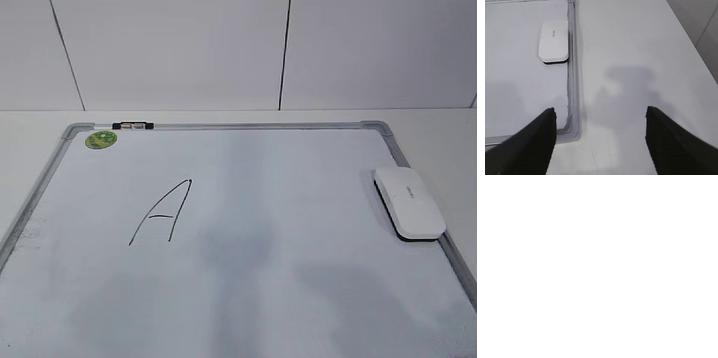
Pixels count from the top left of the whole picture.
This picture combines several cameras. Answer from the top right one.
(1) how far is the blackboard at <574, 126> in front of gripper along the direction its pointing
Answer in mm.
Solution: 146 millimeters
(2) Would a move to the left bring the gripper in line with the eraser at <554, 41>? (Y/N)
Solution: Y
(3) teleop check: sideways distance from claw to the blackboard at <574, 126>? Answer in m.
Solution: 0.042 meters left
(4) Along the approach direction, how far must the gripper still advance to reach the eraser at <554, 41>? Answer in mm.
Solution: 299 millimeters
